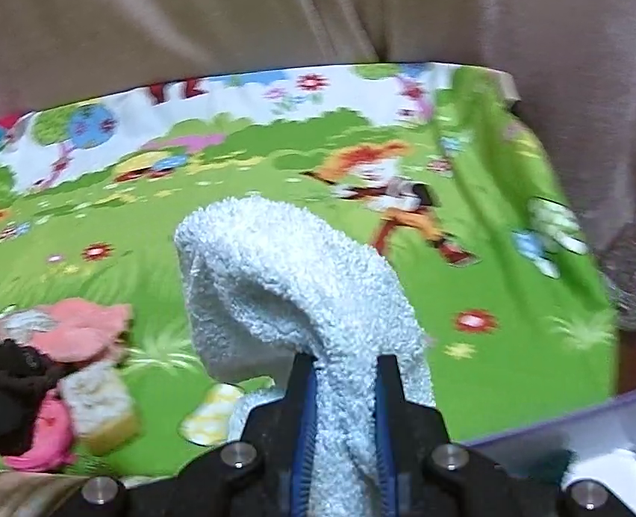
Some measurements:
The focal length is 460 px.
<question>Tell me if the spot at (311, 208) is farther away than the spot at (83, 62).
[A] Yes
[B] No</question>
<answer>B</answer>
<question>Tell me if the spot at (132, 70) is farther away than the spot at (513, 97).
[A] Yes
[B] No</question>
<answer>A</answer>
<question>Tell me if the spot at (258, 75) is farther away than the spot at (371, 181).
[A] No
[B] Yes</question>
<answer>B</answer>
